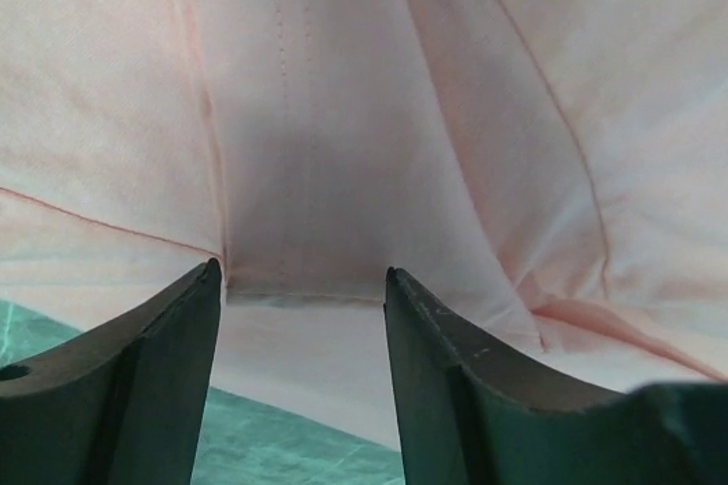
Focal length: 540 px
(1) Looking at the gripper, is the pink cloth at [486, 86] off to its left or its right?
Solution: Right
